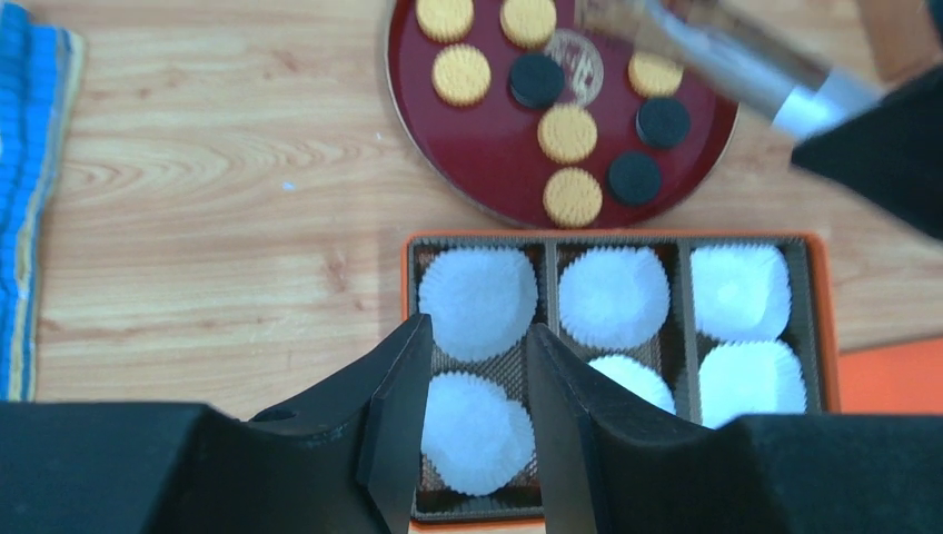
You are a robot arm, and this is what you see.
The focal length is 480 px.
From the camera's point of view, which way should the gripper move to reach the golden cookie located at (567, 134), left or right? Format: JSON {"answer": "right"}
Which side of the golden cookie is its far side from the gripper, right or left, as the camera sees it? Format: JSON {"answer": "right"}
